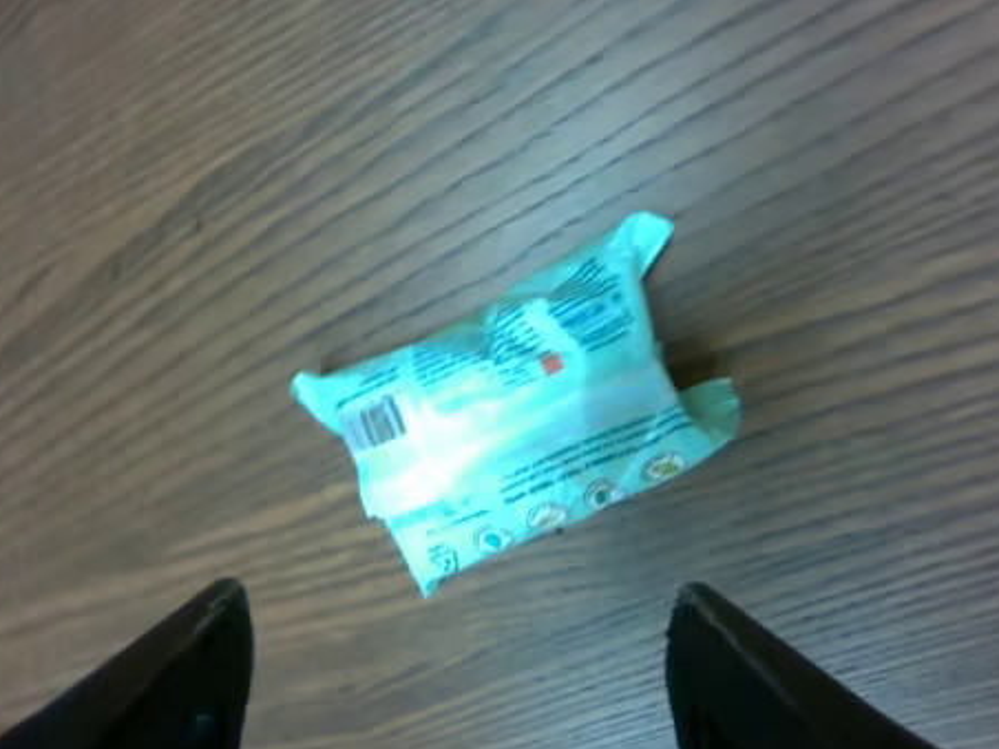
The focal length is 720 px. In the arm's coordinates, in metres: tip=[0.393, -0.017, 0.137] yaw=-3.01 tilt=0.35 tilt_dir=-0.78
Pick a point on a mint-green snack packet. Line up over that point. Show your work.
Mint-green snack packet: pixel (513, 423)
Spot straight below the gripper: (543, 422)
Offset right in the image ~ -0.008 m
Offset up in the image ~ -0.001 m
Image right, in the arm's axes = (cos(yaw), sin(yaw)) = (cos(-3.01), sin(-3.01)) = (-0.991, -0.131)
Image up, in the arm's axes = (-sin(yaw), cos(yaw)) = (0.131, -0.991)
Move = offset right * image right + offset up * image up = -0.008 * (-0.991, -0.131) + (-0.001) * (0.131, -0.991) = (0.008, 0.002) m
Goal = tip + move = (0.393, -0.017) + (0.008, 0.002) = (0.401, -0.015) m
Distance to move = sqrt(0.008**2 + 0.002**2) = 0.008 m
Lined up before moving (within 0.02 m)? 0.008 < 0.02, so yes
